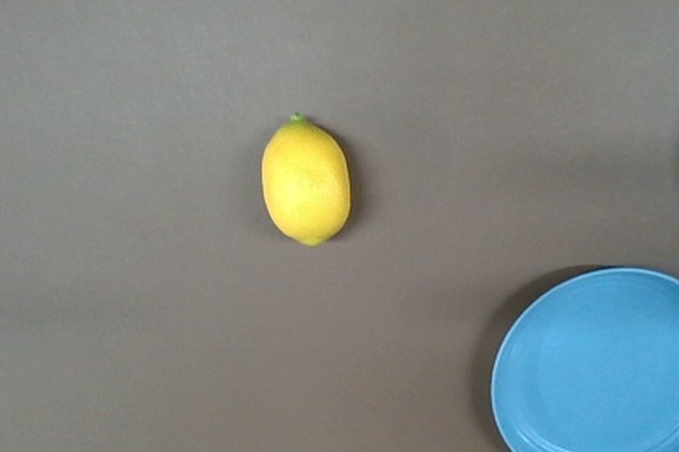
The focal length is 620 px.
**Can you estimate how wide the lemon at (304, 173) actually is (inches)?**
2.4

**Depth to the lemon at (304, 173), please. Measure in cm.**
42.4

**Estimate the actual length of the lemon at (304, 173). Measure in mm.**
89

